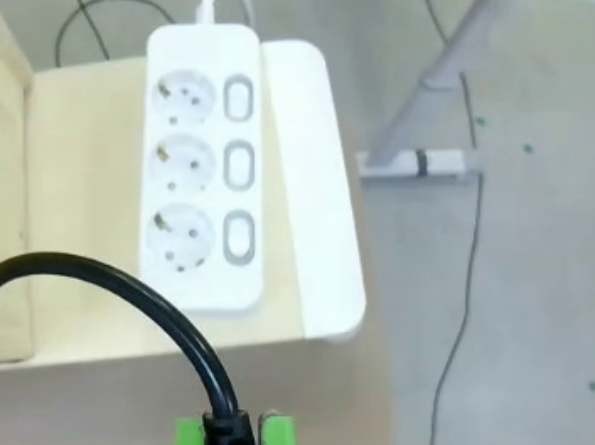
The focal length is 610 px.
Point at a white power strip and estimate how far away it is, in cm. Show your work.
Location: (201, 209)
Edge pixels: (142, 167), (262, 167)
Span in pixels = 262 − 142 = 120 px
Physical span ≈ 6.7 cm
Depth = focal length × physical span ÷ span in pixels = 610 × 6.7 ÷ 120 = 34.1 cm
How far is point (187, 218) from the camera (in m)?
0.332
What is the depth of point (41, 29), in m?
1.404
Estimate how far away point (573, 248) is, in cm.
130.9
